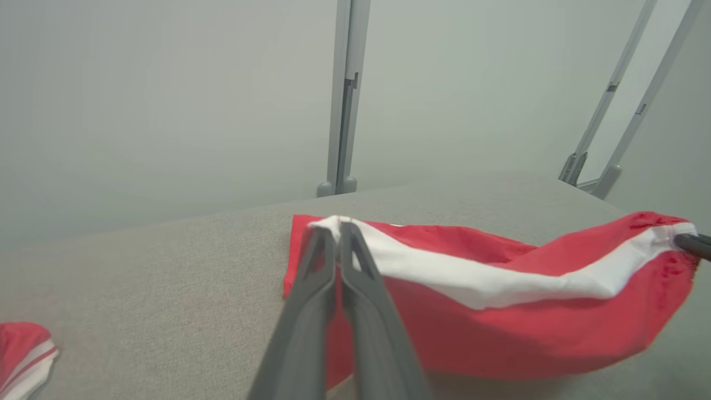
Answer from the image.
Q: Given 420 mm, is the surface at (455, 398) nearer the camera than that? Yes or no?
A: Yes.
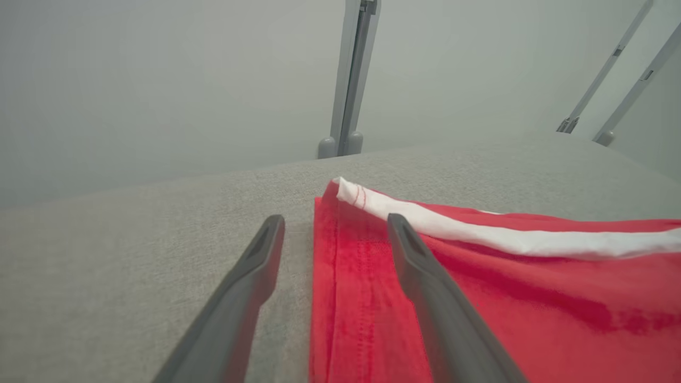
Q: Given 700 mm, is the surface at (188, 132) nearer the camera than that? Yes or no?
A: Yes.
